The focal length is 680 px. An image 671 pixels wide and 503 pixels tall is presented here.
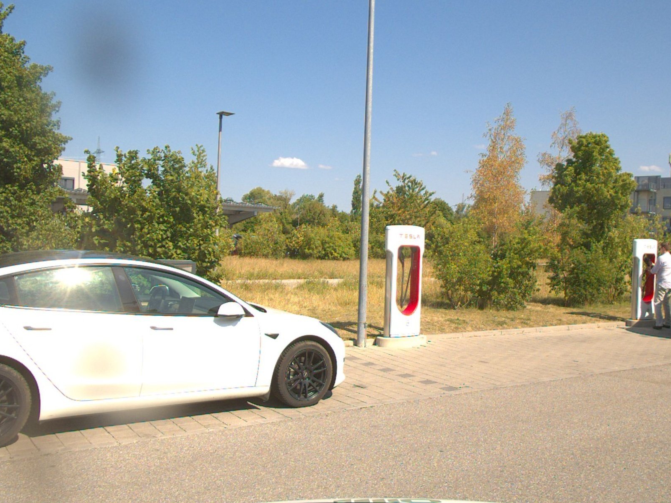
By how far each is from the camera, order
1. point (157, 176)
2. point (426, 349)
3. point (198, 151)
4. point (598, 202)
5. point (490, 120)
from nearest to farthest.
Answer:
point (426, 349), point (157, 176), point (598, 202), point (198, 151), point (490, 120)

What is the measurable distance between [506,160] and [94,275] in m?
32.1

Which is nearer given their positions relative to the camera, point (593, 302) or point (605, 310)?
point (605, 310)

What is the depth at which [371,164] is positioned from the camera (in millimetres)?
10365

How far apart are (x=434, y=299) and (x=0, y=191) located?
30.6 ft

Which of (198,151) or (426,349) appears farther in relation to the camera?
(198,151)

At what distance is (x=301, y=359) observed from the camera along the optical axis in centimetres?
681

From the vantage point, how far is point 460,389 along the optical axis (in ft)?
25.6

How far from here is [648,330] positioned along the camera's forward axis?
45.3 ft

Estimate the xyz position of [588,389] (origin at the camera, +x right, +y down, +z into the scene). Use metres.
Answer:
(2.95, 1.53, 7.85)

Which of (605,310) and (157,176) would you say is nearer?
(157,176)

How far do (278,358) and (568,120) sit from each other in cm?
3710

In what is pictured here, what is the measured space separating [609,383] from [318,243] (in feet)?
92.3

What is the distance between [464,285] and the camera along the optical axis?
588 inches

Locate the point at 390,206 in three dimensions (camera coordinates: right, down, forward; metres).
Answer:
(3.31, -2.60, 40.86)

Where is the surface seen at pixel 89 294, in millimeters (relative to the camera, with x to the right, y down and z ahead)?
(-2482, 417, 6908)

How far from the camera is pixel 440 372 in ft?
28.5

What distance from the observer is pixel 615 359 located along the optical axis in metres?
10.3

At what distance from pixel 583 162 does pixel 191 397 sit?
21489 mm

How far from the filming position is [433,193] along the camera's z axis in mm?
41812

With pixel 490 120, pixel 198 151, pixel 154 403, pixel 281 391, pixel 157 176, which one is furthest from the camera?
pixel 490 120

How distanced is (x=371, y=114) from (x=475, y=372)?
4068 mm

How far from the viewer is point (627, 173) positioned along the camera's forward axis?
80.2ft
